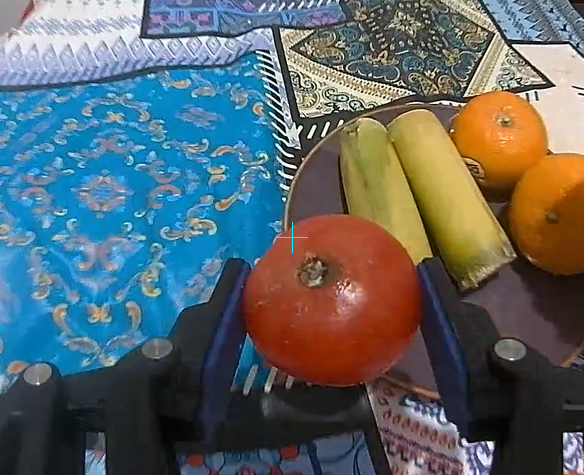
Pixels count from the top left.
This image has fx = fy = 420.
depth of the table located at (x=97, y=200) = 9 inches
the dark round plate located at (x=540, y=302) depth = 8 inches
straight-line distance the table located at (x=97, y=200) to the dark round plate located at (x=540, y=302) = 10 inches
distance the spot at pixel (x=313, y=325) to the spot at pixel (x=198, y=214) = 6 inches
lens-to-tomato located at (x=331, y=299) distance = 4 inches
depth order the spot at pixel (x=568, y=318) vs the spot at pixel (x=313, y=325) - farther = The spot at pixel (x=568, y=318)
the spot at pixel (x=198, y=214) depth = 9 inches
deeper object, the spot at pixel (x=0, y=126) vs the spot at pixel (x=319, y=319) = The spot at pixel (x=0, y=126)
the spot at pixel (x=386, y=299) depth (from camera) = 4 inches
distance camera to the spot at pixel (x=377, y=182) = 8 inches
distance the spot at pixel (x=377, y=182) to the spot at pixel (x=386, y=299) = 5 inches
